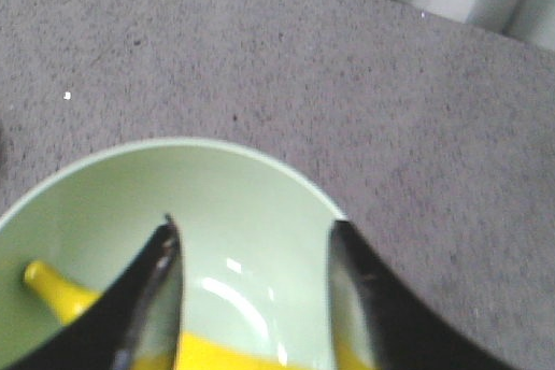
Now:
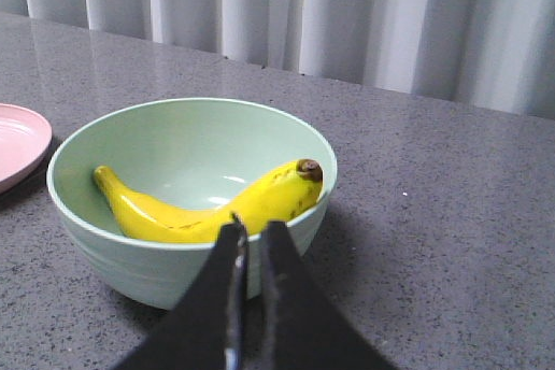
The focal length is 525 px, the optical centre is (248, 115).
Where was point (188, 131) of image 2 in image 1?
[166, 183]
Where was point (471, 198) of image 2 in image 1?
[542, 241]
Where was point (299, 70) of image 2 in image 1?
out of view
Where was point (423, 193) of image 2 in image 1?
[478, 229]
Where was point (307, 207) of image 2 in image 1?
out of view
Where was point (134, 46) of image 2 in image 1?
out of view
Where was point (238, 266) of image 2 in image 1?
on the gripper
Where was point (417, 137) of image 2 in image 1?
[474, 114]
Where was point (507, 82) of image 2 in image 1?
out of view
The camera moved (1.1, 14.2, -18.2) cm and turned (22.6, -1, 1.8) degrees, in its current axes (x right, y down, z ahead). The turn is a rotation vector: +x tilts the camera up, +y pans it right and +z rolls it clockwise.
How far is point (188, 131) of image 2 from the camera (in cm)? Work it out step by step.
Match in image 1: (166, 183)
Lens distortion: small
With the camera's turn undone = (166, 183) rotated by (-22.6, 1, -1.8) degrees = (170, 420)
Disparity in y = 420 - 131 = 289 px
Pixels from centre = 420 - 115 = 305 px
Depth = (focal length * move down - pixels from centre * move ahead) / disparity = (525 * 14.2 - 305 * (-18.2)) / 289 = (7455 - (-5551)) / 289 = 13006 / 289 = 45.0 cm
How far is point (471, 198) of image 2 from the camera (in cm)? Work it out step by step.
Match in image 1: (542, 241)
Lens distortion: small
With the camera's turn undone = (542, 241) rotated by (-22.6, 1, -1.8) degrees = (623, 488)
Disparity in y = 488 - 198 = 290 px
Pixels from centre = 488 - 115 = 373 px
Depth = (focal length * move down - pixels from centre * move ahead) / disparity = (525 * 14.2 - 373 * (-18.2)) / 290 = (7455 - (-6788.6)) / 290 = 14243.6 / 290 = 49.1 cm
